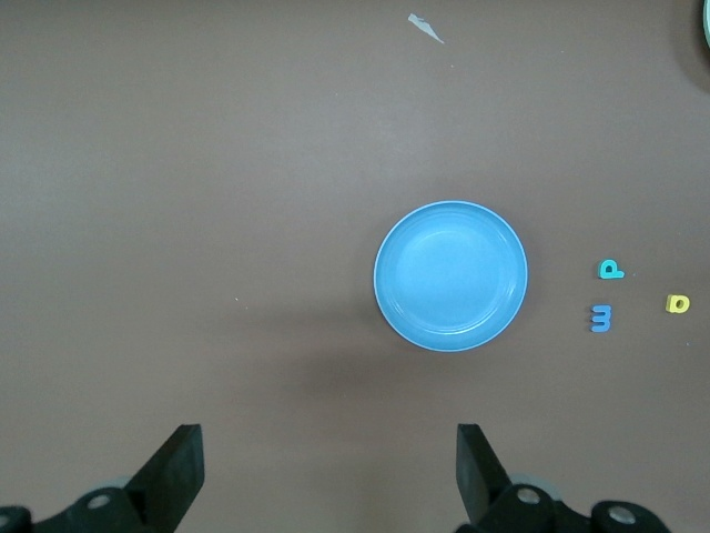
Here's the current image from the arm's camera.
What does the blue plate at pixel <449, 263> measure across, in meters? 0.195 meters
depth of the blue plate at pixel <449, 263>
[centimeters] 56.6 centimeters
